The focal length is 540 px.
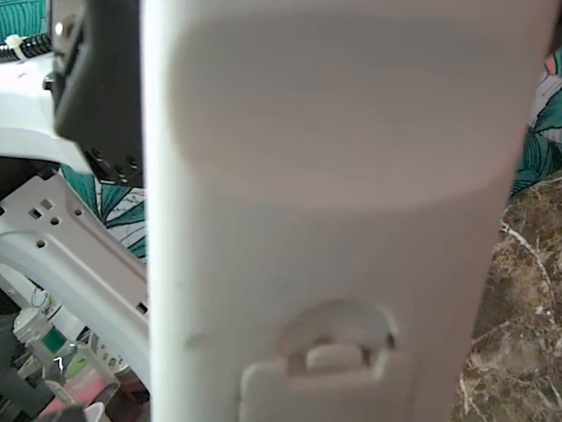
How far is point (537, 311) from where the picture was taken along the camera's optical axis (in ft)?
1.54

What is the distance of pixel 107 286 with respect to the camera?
0.41 metres

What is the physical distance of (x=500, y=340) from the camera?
0.48m

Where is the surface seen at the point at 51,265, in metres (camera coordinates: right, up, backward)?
(-0.158, -0.033, -0.411)

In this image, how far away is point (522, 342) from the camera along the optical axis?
18.05 inches

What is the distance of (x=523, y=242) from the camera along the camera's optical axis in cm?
55.3

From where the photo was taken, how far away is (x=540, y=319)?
46.3 centimetres

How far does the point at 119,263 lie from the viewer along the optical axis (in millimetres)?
422

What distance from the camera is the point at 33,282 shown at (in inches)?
16.86

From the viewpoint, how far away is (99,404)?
84.8 cm
